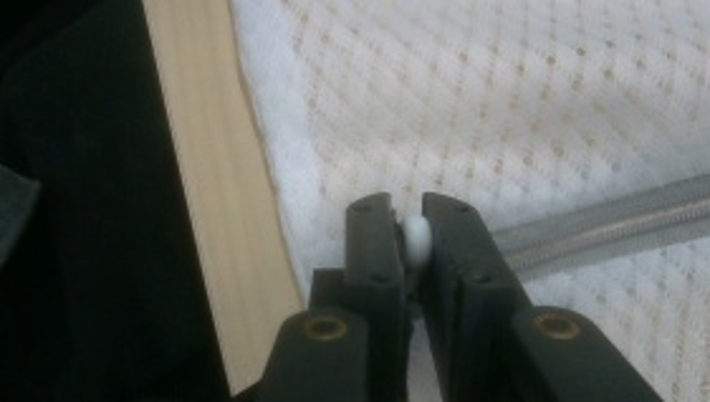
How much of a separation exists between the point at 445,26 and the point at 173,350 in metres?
0.130

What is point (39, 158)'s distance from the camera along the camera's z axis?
162mm

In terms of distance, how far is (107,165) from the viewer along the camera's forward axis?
166mm

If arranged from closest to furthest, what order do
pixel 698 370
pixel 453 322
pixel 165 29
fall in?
pixel 453 322, pixel 698 370, pixel 165 29

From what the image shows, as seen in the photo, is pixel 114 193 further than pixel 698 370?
Yes

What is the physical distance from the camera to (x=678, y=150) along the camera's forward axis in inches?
4.90

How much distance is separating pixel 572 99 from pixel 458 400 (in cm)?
8.6

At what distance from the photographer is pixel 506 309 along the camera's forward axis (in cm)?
7.3

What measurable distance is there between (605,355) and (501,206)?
58 millimetres

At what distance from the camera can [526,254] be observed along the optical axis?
0.104 metres

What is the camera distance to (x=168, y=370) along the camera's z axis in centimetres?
18.0

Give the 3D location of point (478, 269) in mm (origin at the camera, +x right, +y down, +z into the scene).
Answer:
(17, 9, 76)

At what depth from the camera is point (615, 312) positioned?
4.08 inches

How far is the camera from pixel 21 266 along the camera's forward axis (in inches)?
6.55

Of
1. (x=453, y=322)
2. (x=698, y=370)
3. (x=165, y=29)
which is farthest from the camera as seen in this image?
(x=165, y=29)

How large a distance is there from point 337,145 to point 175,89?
4.1 cm

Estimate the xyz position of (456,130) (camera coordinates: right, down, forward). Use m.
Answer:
(0.023, -0.016, 0.123)

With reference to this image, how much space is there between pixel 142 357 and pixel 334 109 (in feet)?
0.351

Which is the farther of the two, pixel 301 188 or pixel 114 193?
pixel 114 193

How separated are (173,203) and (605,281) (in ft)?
0.412

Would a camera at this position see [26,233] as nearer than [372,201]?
No

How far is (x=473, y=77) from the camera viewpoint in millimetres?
132

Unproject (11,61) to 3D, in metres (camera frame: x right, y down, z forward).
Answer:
(-0.105, -0.043, 0.167)
